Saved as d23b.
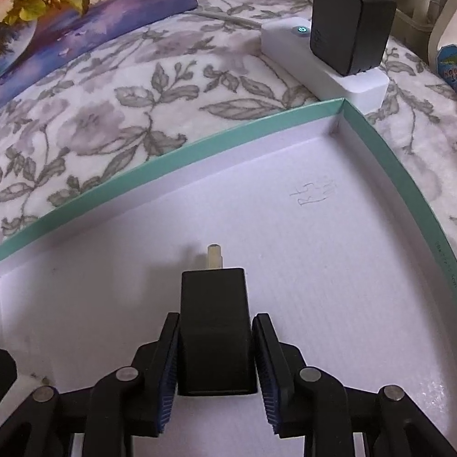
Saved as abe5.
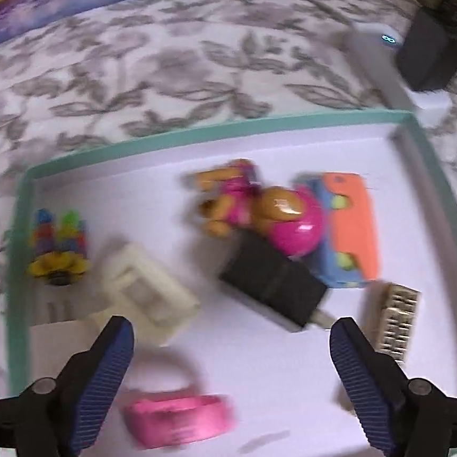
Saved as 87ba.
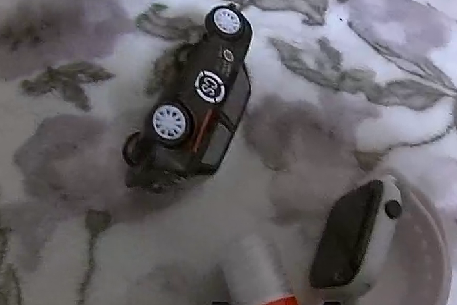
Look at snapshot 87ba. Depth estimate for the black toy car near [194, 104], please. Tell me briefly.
Roughly 115 mm.

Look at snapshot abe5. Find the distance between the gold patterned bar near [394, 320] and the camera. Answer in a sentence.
It's about 164 mm away.

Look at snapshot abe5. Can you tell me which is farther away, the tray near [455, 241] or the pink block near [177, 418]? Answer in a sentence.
The tray is further.

